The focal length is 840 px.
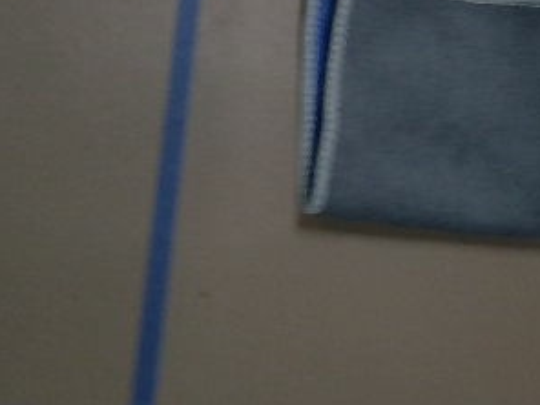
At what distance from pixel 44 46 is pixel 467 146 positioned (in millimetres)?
201

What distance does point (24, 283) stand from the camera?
1.156 ft

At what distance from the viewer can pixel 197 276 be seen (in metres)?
0.370

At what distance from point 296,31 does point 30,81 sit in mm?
123

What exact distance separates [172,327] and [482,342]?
14.4cm

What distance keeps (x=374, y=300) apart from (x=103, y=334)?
12.3 centimetres

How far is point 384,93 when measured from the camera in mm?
393

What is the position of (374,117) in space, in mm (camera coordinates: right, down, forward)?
(48, -39, 391)

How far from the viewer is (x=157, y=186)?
1.211 feet

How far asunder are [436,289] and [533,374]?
61 mm

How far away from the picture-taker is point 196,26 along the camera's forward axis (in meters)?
0.380

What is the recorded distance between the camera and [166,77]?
1.230ft

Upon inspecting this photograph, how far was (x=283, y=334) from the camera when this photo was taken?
0.376 meters

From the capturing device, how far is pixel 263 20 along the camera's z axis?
387 mm

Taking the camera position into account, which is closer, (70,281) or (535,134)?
(70,281)

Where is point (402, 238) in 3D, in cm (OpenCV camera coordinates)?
(6.1, 1.6, 39.4)

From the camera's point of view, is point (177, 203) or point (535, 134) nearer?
point (177, 203)

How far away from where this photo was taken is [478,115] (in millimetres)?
404

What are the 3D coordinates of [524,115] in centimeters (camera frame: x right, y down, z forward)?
(12.2, -4.2, 40.8)

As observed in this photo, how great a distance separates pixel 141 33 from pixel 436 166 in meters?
0.150
